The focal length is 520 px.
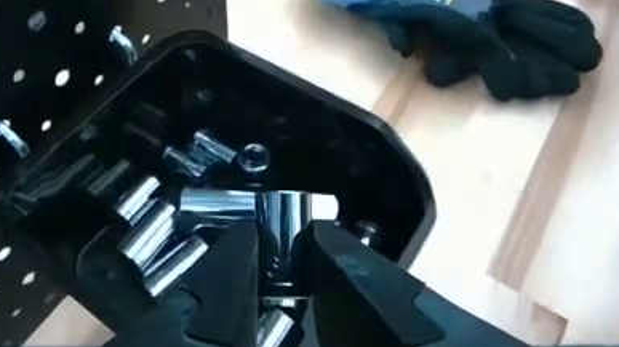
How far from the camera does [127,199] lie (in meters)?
0.19

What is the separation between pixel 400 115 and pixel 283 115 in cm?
16.5

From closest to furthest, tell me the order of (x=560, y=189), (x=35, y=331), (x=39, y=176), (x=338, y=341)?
(x=338, y=341)
(x=39, y=176)
(x=35, y=331)
(x=560, y=189)

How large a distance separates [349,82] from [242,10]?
10.0 cm

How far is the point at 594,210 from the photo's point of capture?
0.32 meters

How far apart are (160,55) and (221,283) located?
12.4 centimetres

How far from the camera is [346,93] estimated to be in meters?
0.34

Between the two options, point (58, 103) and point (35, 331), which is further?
point (35, 331)

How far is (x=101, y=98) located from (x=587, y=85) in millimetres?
323

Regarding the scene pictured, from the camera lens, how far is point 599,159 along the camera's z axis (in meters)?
0.34

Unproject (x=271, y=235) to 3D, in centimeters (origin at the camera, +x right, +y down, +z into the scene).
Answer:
(-0.8, 1.2, 10.4)

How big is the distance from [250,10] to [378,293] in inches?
13.17

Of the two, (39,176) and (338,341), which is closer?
(338,341)

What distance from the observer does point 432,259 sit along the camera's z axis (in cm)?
29.0

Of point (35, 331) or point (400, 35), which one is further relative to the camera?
point (400, 35)

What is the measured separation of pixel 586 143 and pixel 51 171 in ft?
1.02

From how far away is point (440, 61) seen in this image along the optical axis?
34.8 cm

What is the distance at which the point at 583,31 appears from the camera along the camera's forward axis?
0.35 meters

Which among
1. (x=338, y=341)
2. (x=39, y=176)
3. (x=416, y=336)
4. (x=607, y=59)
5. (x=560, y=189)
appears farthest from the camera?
(x=607, y=59)

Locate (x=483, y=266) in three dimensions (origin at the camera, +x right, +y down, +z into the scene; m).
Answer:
(0.090, 0.049, 0.291)

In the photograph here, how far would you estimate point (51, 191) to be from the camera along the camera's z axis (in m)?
0.16

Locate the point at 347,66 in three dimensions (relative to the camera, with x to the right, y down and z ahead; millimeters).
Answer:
(25, -73, 356)

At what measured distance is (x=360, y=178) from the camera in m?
0.18
